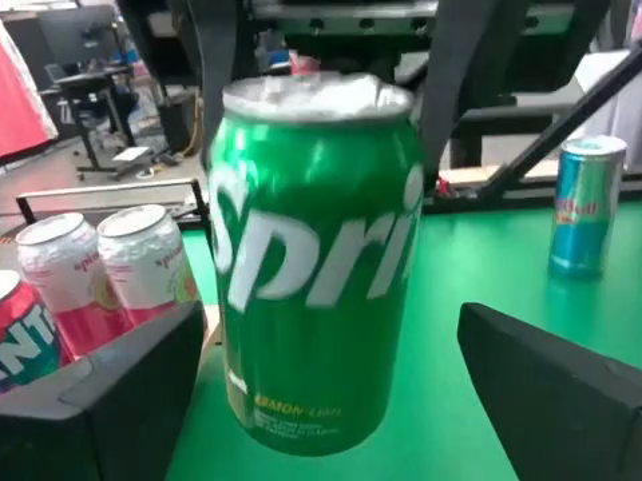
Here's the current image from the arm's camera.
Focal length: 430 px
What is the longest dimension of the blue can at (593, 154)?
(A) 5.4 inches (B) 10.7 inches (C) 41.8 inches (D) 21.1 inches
(A)
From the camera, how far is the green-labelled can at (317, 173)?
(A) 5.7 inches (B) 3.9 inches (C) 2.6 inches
(B)
